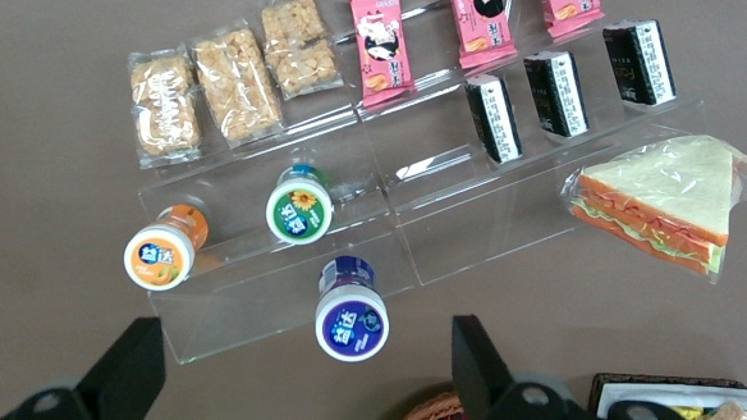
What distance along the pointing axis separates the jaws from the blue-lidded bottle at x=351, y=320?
~198 mm.

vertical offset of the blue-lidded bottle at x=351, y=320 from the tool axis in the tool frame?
97 mm down.

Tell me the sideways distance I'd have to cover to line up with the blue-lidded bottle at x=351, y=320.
14 mm right.

